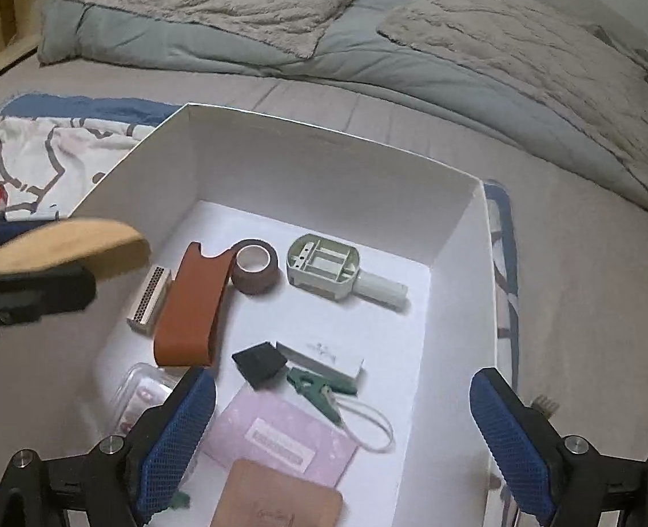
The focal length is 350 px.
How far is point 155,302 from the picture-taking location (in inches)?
9.98

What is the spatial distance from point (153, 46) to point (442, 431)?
2.729 feet

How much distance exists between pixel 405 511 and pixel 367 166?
0.869ft

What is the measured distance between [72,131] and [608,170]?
98.6cm

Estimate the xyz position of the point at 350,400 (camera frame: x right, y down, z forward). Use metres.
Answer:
(0.019, 0.101, 0.248)

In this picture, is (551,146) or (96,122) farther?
(551,146)

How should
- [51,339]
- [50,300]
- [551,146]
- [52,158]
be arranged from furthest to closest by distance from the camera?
1. [551,146]
2. [52,158]
3. [51,339]
4. [50,300]

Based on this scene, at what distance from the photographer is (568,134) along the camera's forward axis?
1.789 feet

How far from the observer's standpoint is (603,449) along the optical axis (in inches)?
9.11

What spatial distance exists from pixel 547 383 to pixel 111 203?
400 millimetres

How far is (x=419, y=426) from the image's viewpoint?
0.224 metres

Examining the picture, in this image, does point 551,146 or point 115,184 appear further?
point 551,146

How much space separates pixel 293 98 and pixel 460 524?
0.613m

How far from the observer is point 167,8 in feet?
1.865

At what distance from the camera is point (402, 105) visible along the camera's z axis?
2.039 ft

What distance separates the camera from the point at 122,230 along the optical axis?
12.3 centimetres

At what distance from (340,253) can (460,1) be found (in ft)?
2.148

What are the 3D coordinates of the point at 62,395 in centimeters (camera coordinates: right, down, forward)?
(-18.6, 8.9, 18.6)

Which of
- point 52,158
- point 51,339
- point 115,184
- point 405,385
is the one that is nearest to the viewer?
point 51,339

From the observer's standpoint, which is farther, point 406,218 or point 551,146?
point 551,146

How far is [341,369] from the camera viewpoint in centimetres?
24.6

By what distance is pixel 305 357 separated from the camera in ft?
0.824

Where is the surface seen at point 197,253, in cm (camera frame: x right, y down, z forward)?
(-10.3, -0.9, 27.7)
